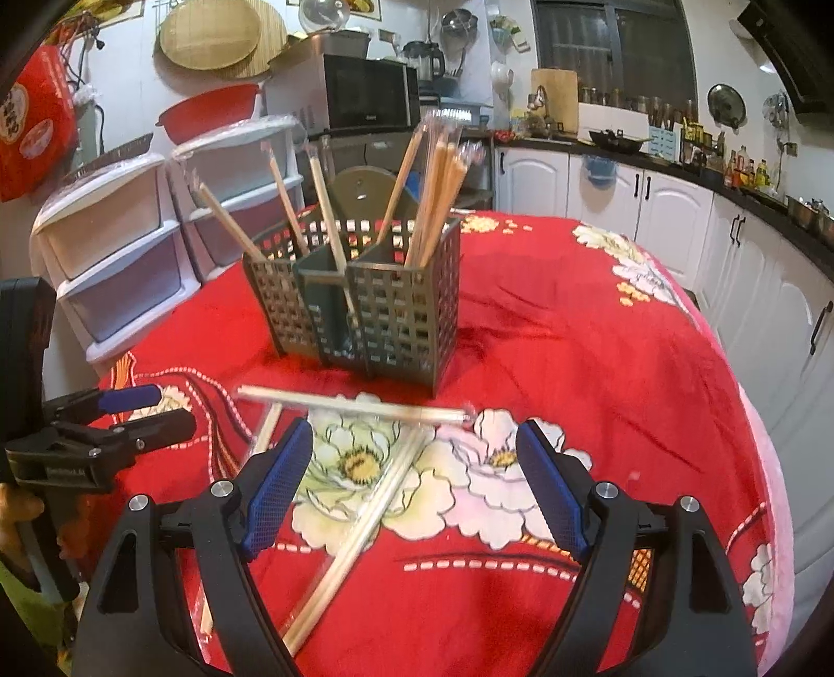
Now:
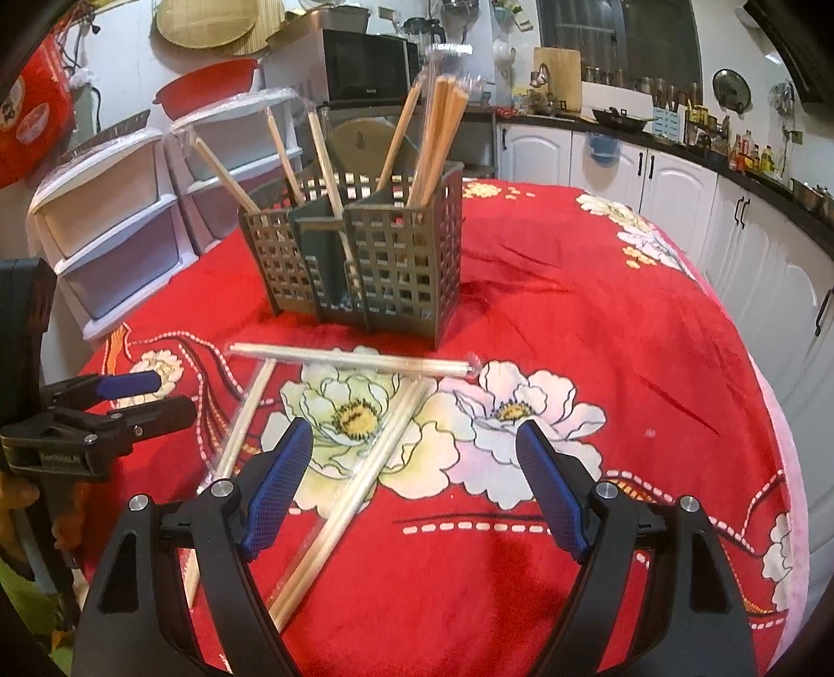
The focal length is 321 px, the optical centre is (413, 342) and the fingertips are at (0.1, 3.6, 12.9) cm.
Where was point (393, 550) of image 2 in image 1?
[395, 585]
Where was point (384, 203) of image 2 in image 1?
[385, 262]
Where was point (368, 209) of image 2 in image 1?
[369, 268]
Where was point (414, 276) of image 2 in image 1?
[413, 330]
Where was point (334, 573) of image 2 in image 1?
[341, 605]
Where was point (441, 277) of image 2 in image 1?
[439, 331]
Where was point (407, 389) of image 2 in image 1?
[407, 437]
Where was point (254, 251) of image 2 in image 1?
[259, 296]
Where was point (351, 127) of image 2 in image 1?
[352, 175]
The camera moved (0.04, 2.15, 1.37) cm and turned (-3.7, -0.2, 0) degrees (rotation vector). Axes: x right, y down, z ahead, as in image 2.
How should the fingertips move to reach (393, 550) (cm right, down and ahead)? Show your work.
Match in image 1: (395, 585)
Lens distortion: too large to triangulate
Depth by eye: about 13.0 cm
Right of the camera: about -1.0 cm
Down from the camera: about 9.9 cm
Offset = (right, down, depth) - fingertips = (-1.0, 9.9, 13.0) - (0.1, 3.6, 12.9) = (-1.1, 6.3, 0.1) cm
Would the fingertips close on that exact spot? no
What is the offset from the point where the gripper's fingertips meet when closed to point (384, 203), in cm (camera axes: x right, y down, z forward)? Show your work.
Match in image 1: (385, 262)
Lens distortion: too large to triangulate
Depth by eye: about 23.9 cm
Right of the camera: about -2.3 cm
Down from the camera: about -11.2 cm
Offset = (right, down, depth) - fingertips = (-2.3, -11.2, 23.9) - (0.1, 3.6, 12.9) = (-2.4, -14.8, 11.0) cm
Would the fingertips close on that exact spot? no
